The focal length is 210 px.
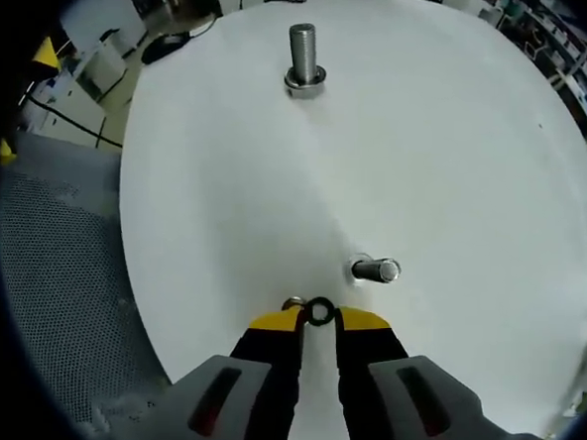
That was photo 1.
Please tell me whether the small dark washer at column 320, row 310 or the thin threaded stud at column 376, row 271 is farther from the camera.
The small dark washer, I'd say.
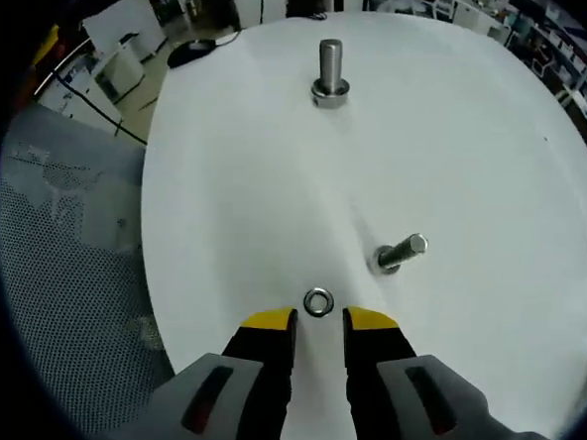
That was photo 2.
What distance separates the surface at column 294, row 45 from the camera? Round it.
It's roughly 24 centimetres from the lens.
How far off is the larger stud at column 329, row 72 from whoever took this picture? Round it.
15 centimetres from the camera.
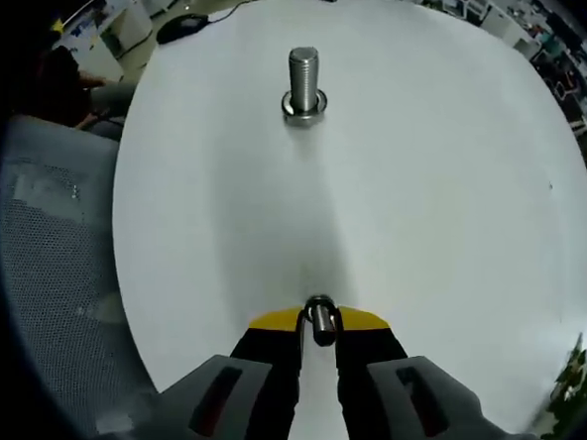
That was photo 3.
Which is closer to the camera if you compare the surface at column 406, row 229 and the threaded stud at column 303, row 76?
The threaded stud at column 303, row 76 sits closer.
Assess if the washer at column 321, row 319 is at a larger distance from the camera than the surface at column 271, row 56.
no
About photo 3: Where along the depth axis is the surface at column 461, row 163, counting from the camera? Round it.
That's 15 centimetres.
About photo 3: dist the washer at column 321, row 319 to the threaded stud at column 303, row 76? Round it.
It's about 15 centimetres.
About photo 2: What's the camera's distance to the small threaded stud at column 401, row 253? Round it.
9 centimetres, roughly.
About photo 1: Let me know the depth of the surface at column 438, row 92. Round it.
It's roughly 15 centimetres from the lens.
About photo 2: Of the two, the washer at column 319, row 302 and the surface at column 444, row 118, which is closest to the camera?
The washer at column 319, row 302.
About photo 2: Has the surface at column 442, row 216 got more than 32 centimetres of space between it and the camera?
no
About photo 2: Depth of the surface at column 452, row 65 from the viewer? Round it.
The camera is 20 centimetres from the surface at column 452, row 65.
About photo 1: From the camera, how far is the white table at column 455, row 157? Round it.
It's about 13 centimetres away.
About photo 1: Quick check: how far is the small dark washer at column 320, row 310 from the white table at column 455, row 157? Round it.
About 16 centimetres.
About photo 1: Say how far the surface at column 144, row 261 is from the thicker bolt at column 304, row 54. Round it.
Roughly 21 centimetres in a straight line.
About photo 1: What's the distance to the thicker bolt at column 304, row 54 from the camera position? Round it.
Somewhere near 12 centimetres.
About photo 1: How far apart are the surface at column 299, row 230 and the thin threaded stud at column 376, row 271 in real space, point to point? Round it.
I'd say 7 centimetres.
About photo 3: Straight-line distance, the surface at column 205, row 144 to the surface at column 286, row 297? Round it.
It comes to 14 centimetres.
